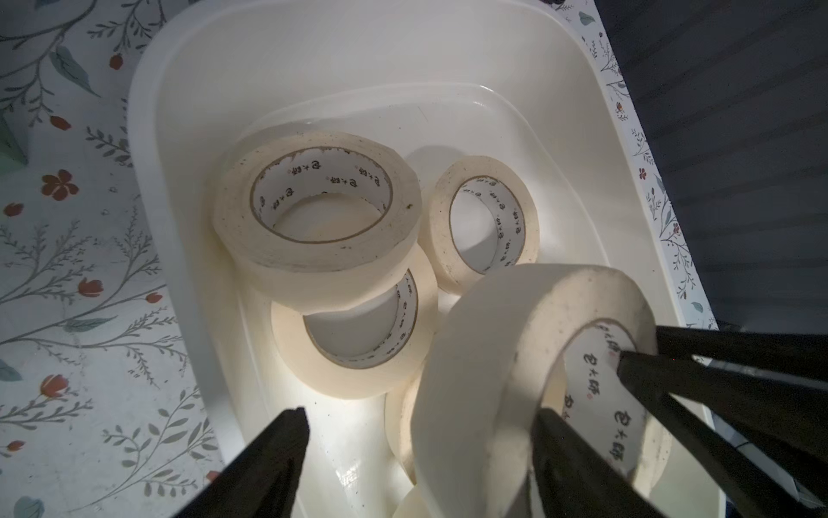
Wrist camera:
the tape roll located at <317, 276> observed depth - 15.0 cm
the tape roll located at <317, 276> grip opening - 11.5 cm
